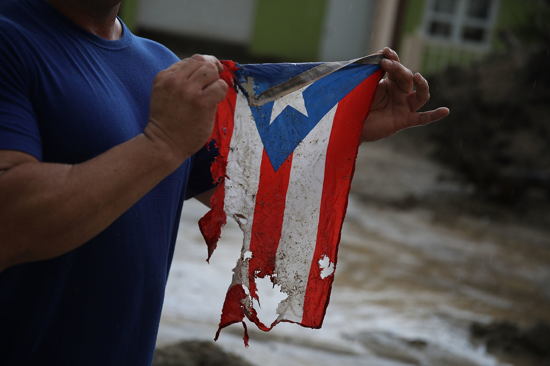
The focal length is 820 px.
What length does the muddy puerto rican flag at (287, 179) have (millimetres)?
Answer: ~430 millimetres.
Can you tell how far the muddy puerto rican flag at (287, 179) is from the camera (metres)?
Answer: ~1.229 metres.
